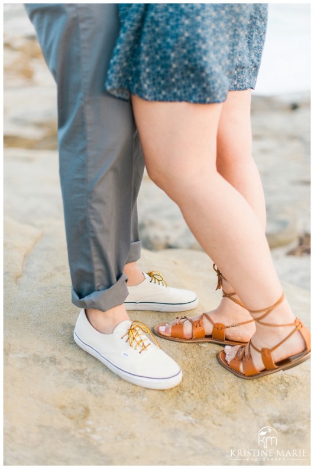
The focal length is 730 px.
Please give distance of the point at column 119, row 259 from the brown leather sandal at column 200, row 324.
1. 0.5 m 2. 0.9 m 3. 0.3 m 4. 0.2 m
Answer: 3
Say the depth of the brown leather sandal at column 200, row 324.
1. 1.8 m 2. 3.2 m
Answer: 1
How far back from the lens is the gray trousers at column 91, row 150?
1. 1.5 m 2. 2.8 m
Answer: 1
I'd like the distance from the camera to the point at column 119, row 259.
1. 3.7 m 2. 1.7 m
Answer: 2
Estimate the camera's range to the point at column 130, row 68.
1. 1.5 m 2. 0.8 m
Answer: 1
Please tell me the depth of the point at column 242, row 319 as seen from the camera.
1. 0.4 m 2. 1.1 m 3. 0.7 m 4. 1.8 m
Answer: 4
